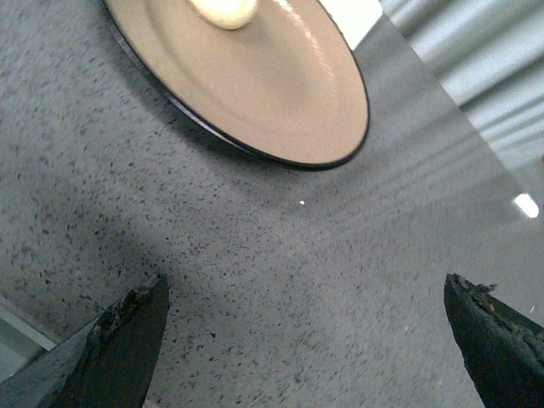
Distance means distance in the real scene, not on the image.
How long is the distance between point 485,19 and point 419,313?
1.701 ft

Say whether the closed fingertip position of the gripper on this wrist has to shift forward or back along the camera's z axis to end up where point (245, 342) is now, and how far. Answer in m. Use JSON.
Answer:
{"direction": "forward", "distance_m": 0.090}

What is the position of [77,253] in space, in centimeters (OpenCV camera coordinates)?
(-9.1, 2.1, 15.7)

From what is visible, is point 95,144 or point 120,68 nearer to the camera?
point 95,144

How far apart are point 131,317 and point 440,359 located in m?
0.300

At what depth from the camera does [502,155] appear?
660 mm

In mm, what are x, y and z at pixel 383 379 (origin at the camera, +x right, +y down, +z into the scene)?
(81, 124, 243)

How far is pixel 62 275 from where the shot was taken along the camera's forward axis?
0.150m

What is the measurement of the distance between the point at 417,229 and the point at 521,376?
0.301 meters

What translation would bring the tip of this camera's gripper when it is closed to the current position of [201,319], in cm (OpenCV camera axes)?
(-4.6, 3.7, 8.0)

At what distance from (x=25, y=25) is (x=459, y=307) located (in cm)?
24.5

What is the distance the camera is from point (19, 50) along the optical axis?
0.178 meters

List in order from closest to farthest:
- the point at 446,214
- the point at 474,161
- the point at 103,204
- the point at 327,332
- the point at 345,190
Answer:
the point at 103,204, the point at 327,332, the point at 345,190, the point at 446,214, the point at 474,161

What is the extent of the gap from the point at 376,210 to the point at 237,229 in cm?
16.2

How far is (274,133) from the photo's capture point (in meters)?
0.221

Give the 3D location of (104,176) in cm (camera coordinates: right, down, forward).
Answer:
(-8.9, -1.7, 17.9)

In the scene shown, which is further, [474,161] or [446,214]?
[474,161]

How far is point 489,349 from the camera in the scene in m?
0.081

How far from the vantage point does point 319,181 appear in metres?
0.288

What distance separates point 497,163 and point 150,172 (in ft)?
2.159

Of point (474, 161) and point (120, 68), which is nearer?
point (120, 68)

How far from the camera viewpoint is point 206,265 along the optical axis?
0.194 meters

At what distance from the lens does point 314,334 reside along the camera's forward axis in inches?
8.71

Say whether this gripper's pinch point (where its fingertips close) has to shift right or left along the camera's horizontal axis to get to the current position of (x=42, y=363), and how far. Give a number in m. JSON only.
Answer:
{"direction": "left", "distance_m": 0.052}

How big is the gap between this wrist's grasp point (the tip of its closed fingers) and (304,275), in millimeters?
138

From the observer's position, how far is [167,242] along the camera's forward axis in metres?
0.185

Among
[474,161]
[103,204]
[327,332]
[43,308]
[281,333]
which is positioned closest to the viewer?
[43,308]
